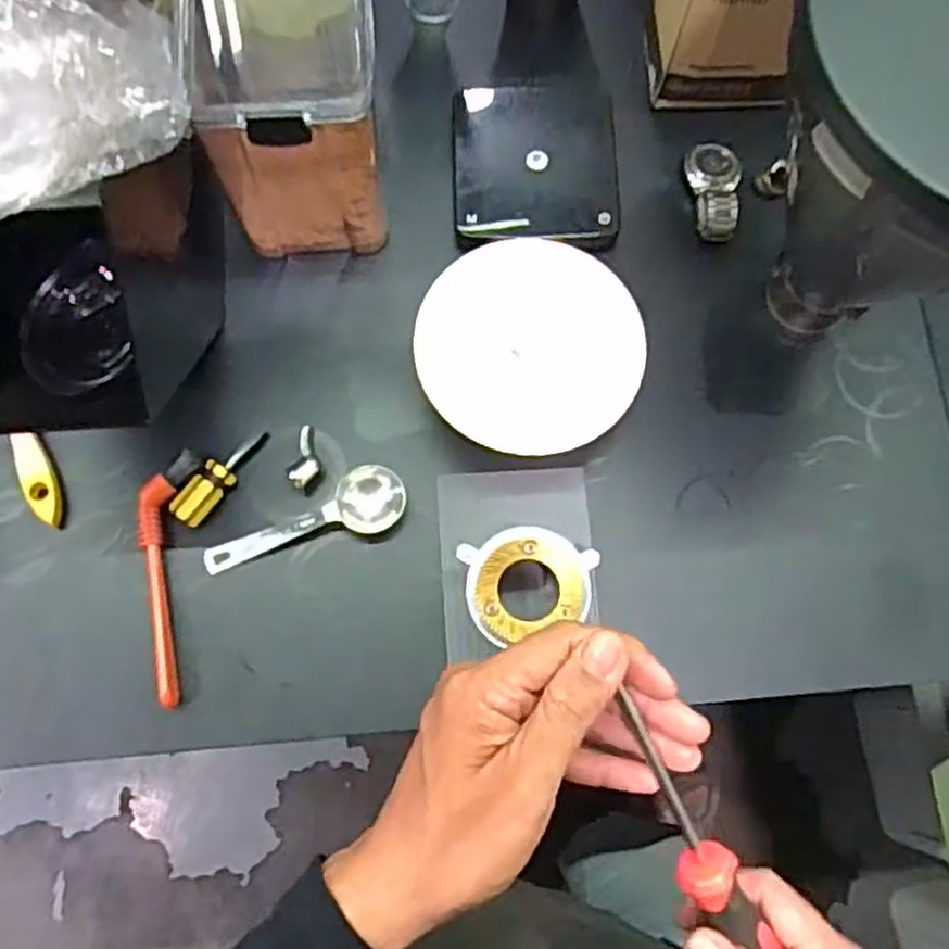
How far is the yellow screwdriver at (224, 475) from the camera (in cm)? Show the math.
Edges: (263, 431), (184, 526)
True span across the line of sight ≈ 8.1 cm
Span in the image = √((263 - 184)² + (526 - 431)²) = 124 px
Focal length ≈ 820 px
Distance from the camera = focal length · true span / span in the image = 820 · 8.1 / 124 = 53.6 cm
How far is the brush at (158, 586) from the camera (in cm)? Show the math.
Edges: (183, 450), (161, 706)
True span across the line of sight ≈ 16.3 cm
Span in the image = √((183 - 161)² + (706 - 450)²) = 257 px
Distance from the camera = focal length · true span / span in the image = 820 · 16.3 / 257 = 52.0 cm
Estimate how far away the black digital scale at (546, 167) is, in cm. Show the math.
Edges: (452, 167), (617, 167)
True span across the line of sight ≈ 11.9 cm
Span in the image = 617 - 452 = 165 px
Distance from the camera = focal length · true span / span in the image = 820 · 11.9 / 165 = 59.1 cm
